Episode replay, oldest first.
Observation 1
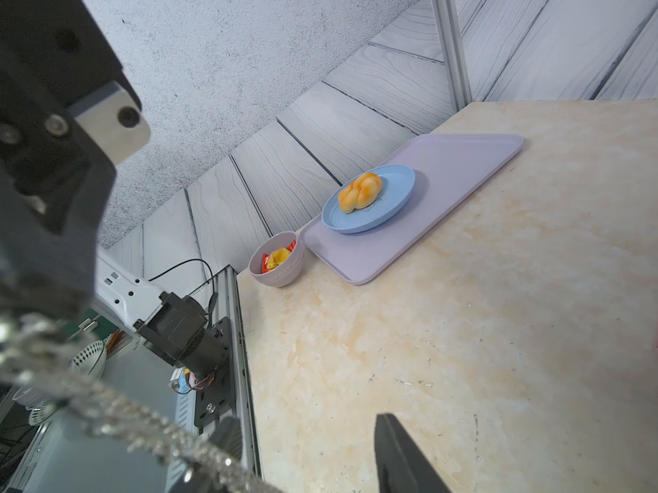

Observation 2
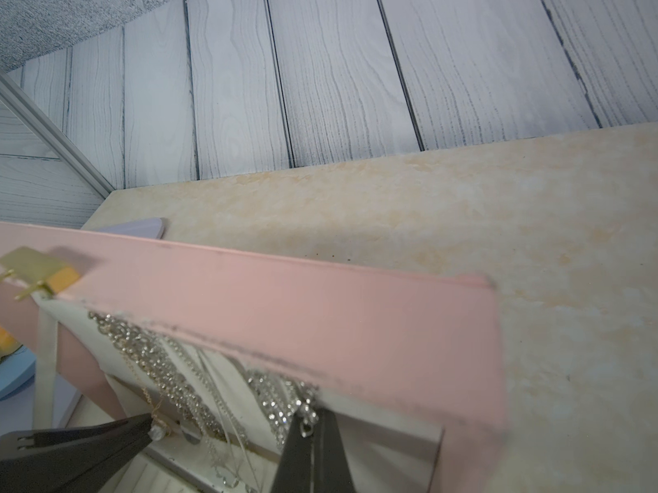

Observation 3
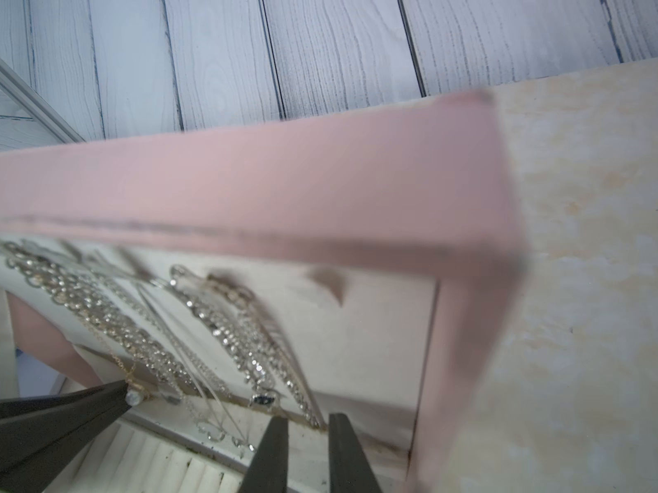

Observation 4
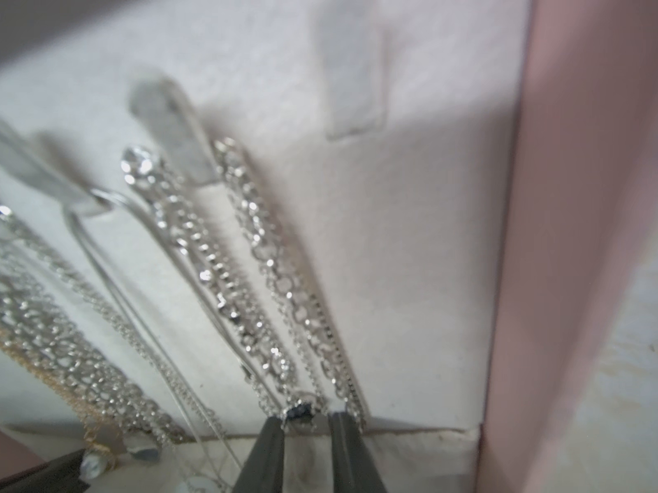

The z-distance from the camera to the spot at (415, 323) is 68 millimeters.
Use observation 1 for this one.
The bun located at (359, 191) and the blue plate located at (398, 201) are 92 millimeters apart.
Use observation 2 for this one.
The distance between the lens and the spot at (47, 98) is 526 millimeters.
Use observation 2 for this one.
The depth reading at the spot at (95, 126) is 546 millimeters.
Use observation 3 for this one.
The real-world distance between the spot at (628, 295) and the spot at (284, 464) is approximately 295 millimeters.
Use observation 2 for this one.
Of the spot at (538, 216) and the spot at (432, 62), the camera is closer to the spot at (538, 216).
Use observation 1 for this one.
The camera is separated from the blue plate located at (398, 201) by 509 millimeters.
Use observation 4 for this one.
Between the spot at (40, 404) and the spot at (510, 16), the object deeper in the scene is the spot at (40, 404).
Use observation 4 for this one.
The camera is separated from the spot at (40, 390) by 98 millimeters.
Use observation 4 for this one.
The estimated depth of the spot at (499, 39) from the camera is 46 millimeters.
